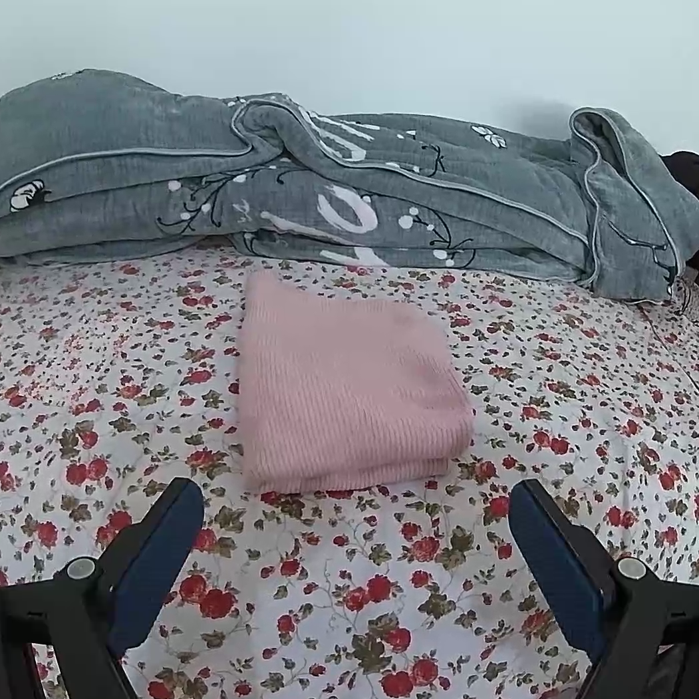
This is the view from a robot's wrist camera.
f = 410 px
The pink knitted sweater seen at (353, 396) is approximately 18.2 cm in width.
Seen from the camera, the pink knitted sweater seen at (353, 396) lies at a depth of 30.8 cm.
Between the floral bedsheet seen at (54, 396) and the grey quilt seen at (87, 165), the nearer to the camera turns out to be the floral bedsheet.
